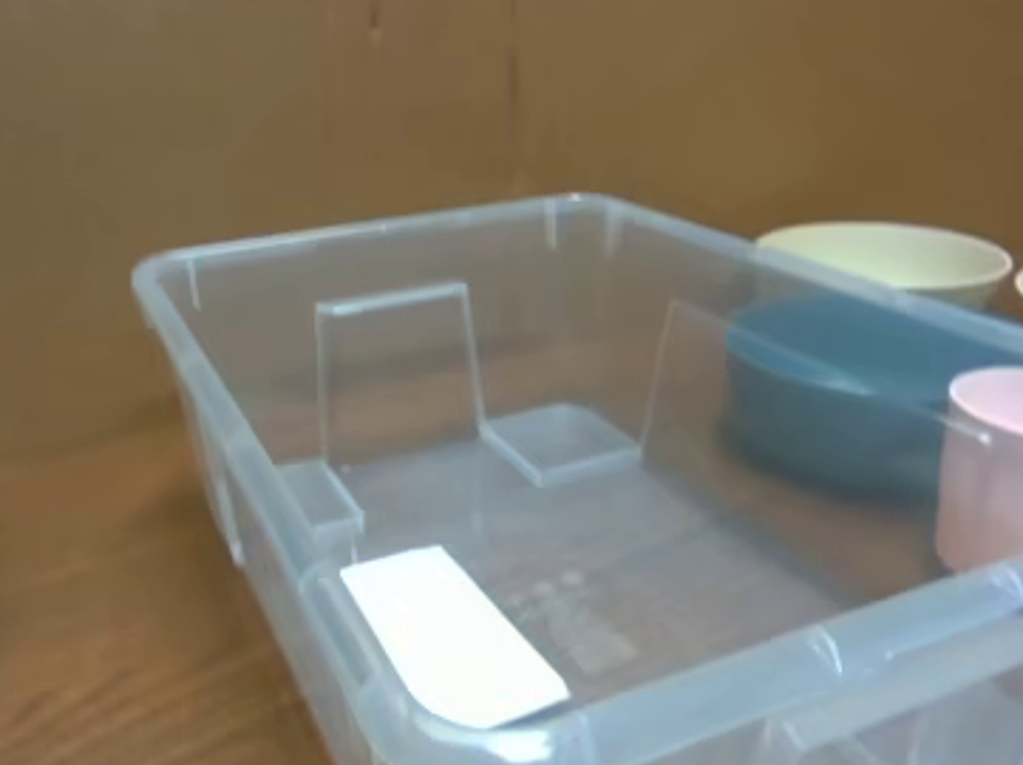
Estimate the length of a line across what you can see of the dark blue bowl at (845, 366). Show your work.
Actual size ≈ 8.4 cm
Edges: (827, 488), (890, 309)
Size in pixels = √((890 − 827)² + (488 − 309)²) = 190 px
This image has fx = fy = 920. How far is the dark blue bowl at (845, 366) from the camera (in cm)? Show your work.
Distance from the camera = focal length × actual size ÷ size in pixels = 920 × 8.4 ÷ 190 = 40.7 cm
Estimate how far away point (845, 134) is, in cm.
75.1
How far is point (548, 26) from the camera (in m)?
0.610
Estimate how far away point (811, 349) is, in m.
0.404
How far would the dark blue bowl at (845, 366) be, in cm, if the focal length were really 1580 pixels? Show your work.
Distance from the camera = focal length × actual size ÷ size in pixels = 1580 × 8.4 ÷ 190 = 69.9 cm
